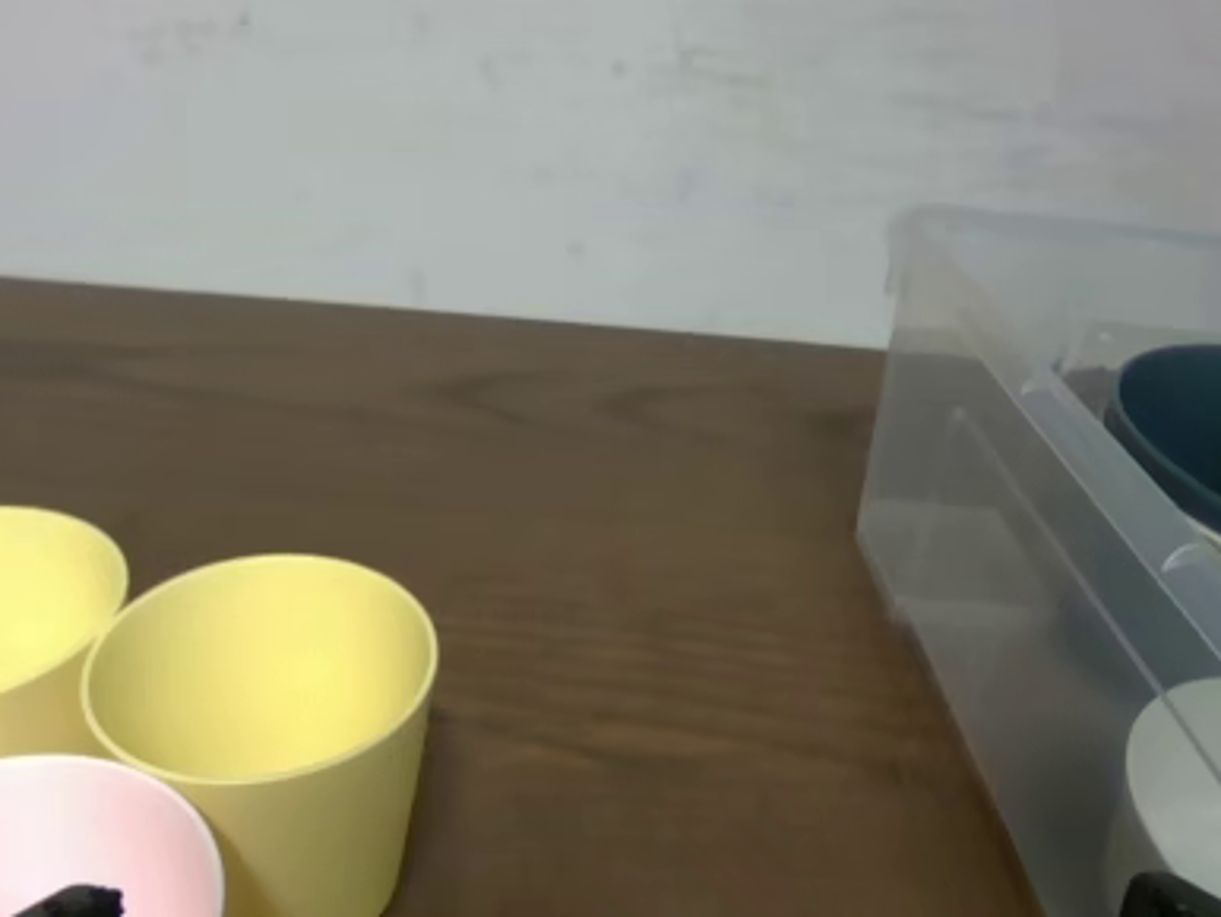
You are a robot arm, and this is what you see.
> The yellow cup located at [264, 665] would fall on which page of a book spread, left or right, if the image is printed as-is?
Left
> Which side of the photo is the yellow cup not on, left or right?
Right
